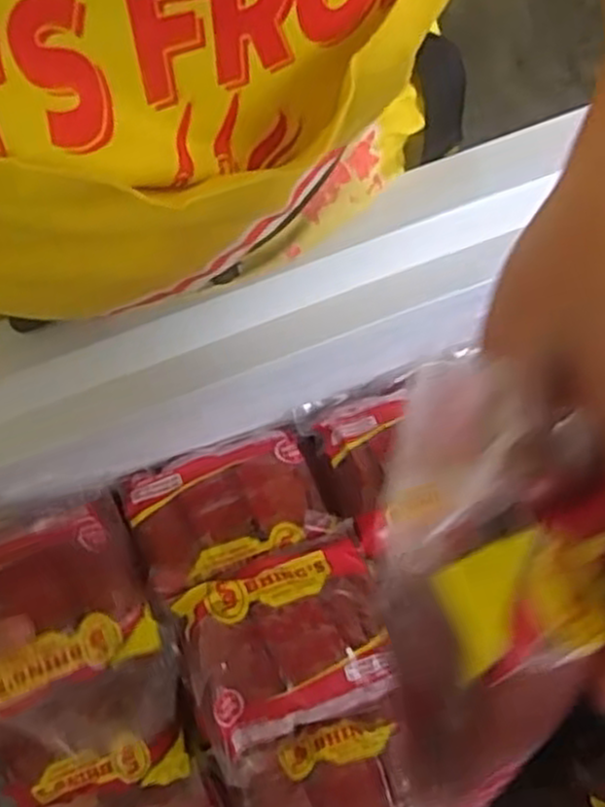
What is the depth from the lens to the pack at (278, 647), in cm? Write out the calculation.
Opposite edges: (188, 684), (376, 608)
Real size across the view ≈ 11.8 cm
Size in pixels = √((376 − 188)² + (684 − 608)²) = 203 px
Focal length ≈ 770 px
Distance from the camera = focal length × real size ÷ size in pixels = 770 × 11.8 ÷ 203 = 44.8 cm
